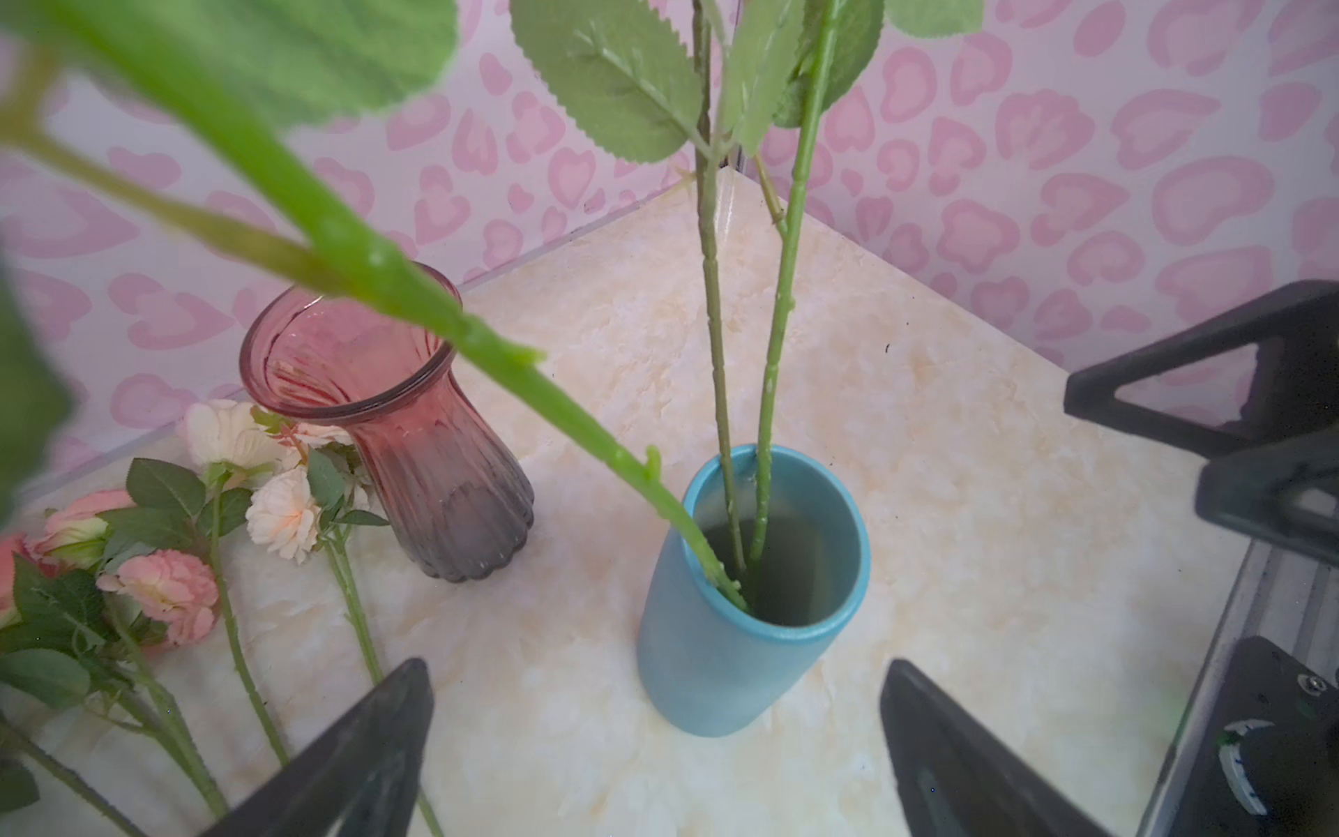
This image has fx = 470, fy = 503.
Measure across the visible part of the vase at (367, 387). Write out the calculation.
Real size: about 21.8 cm
Edge pixels: (278, 297), (523, 544)
Size in pixels = sqrt((523 - 278)^2 + (544 - 297)^2) = 348 px
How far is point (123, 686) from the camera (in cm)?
31.0
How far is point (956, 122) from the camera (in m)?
0.536
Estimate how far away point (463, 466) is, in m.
0.294
